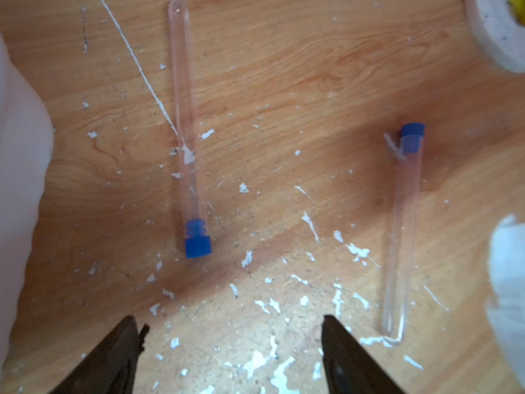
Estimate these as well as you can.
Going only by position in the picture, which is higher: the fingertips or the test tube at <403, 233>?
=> The test tube at <403, 233> is higher in the picture.
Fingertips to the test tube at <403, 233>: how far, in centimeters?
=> Something like 17.1 centimeters.
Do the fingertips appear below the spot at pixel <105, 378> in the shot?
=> No.
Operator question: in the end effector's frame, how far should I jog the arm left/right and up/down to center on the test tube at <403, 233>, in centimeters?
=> The gripper should go 14.0 centimeters to the right and 2.5 centimeters down.
